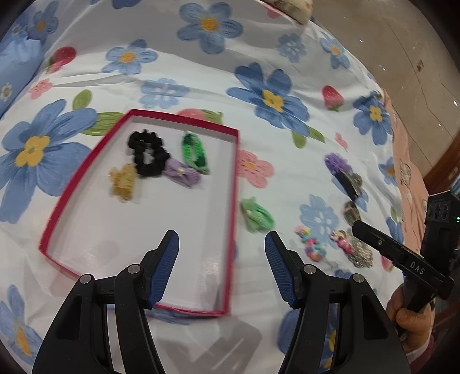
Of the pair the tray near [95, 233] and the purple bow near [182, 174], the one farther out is the purple bow.
